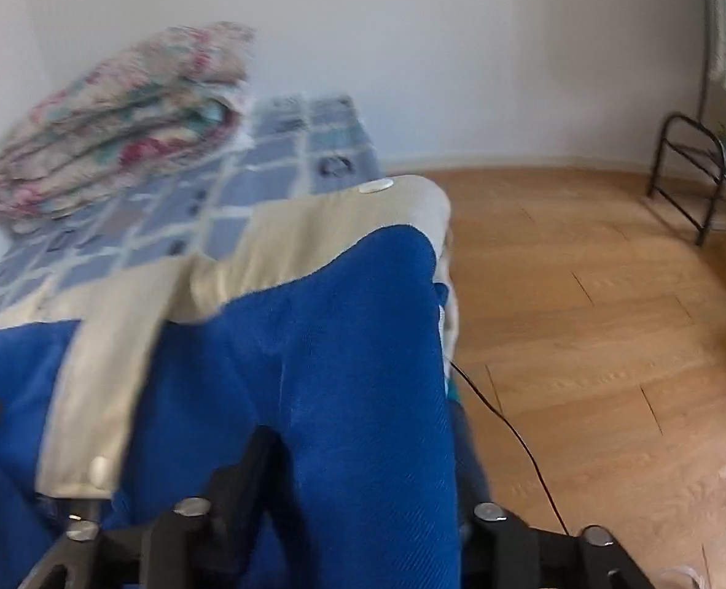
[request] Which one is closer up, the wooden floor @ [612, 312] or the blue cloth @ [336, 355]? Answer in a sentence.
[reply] In the depth comparison of the wooden floor @ [612, 312] and the blue cloth @ [336, 355], the closer one is the blue cloth.
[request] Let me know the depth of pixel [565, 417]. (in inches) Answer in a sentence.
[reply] In this image, the depth of pixel [565, 417] is roughly 21.3 inches.
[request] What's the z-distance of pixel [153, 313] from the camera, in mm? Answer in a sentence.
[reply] From the lens, pixel [153, 313] is about 160 millimetres away.
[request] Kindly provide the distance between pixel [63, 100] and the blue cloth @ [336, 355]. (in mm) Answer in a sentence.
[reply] The straight-line distance between pixel [63, 100] and the blue cloth @ [336, 355] is 901 millimetres.
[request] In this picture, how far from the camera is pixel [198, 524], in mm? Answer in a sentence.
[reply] Relative to the camera, pixel [198, 524] sits at a depth of 60 millimetres.
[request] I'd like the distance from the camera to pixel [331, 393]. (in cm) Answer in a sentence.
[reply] Pixel [331, 393] lies at roughly 9.5 centimetres from the camera.
